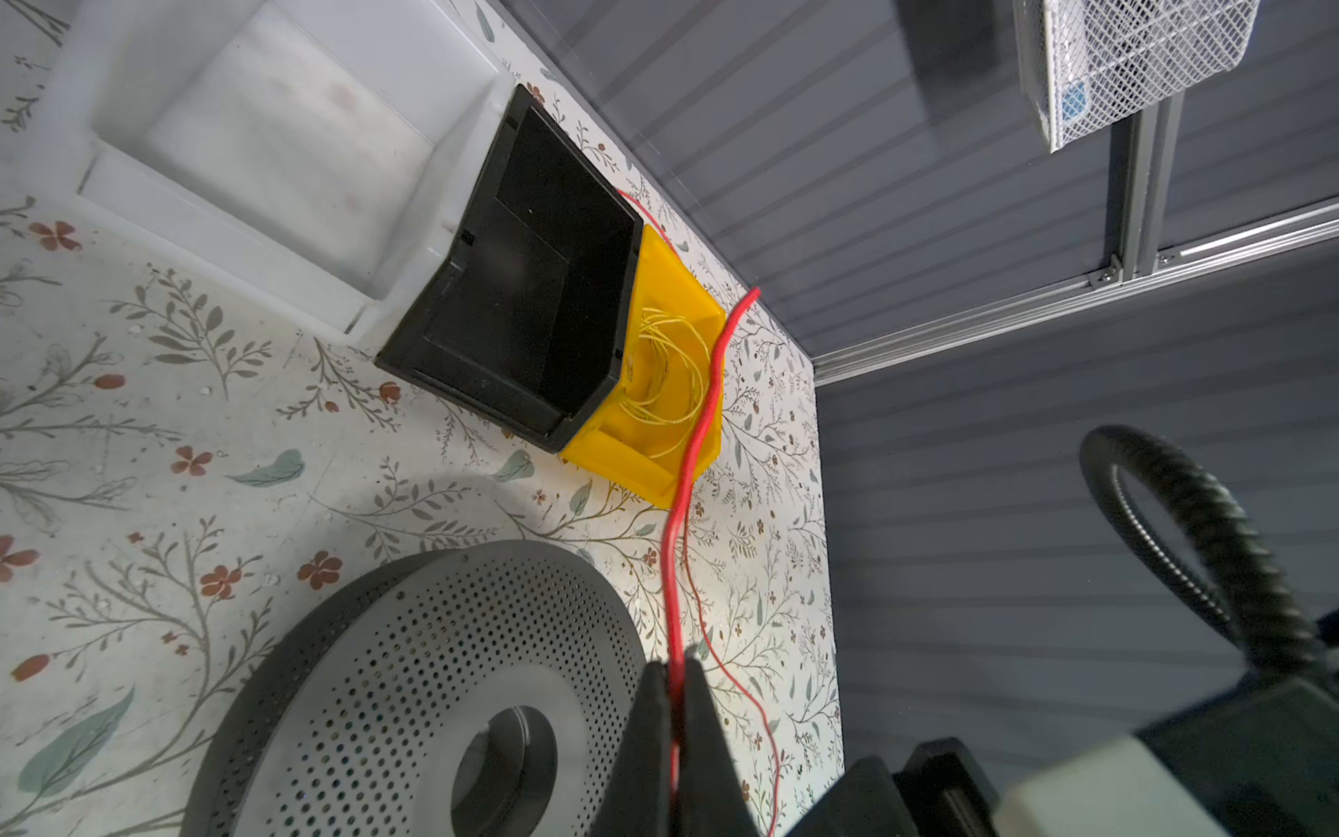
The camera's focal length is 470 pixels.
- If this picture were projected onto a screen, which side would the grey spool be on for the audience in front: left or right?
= left
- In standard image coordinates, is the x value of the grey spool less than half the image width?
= yes
